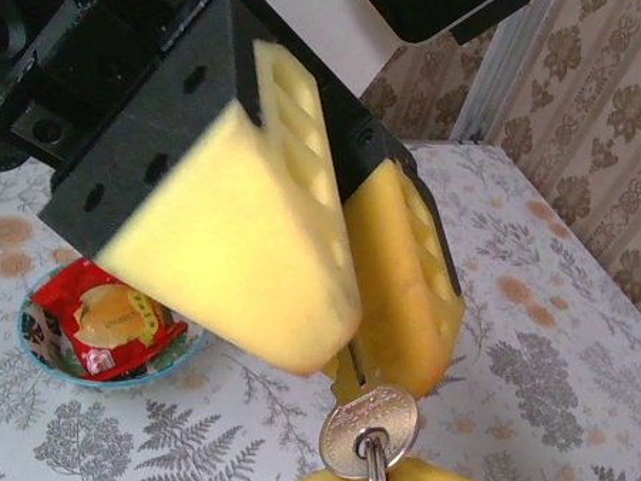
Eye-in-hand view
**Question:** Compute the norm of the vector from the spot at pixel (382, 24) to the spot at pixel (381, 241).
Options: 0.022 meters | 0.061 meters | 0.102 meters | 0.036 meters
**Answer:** 0.061 meters

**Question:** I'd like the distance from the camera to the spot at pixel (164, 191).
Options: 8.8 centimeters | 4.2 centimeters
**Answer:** 8.8 centimeters

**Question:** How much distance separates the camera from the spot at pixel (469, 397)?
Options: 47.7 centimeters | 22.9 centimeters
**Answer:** 47.7 centimeters

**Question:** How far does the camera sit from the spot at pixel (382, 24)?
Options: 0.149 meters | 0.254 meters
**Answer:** 0.149 meters

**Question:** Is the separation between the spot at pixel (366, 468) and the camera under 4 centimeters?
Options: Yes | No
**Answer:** No

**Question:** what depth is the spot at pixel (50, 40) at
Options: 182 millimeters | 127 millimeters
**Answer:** 127 millimeters

